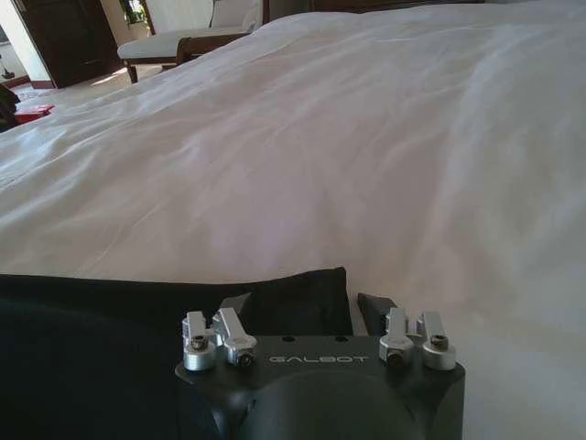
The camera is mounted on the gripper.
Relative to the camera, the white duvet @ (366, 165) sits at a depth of 0.311 meters.
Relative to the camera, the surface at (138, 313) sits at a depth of 0.216 meters.
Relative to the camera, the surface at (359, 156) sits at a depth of 0.326 meters.
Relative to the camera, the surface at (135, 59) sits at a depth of 3.269 meters.
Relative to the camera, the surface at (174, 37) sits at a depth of 3.230 meters.
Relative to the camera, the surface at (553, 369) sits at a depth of 0.160 meters.
